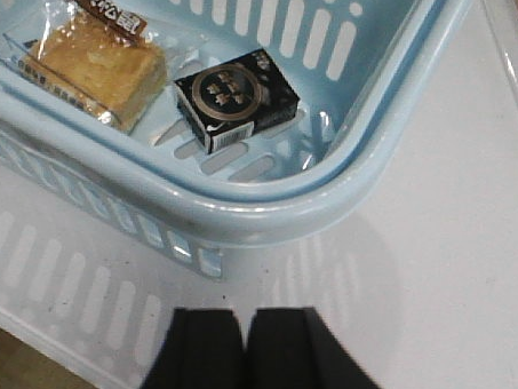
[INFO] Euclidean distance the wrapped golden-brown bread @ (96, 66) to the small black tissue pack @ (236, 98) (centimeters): 9.7
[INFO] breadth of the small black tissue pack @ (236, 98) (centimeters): 7.8
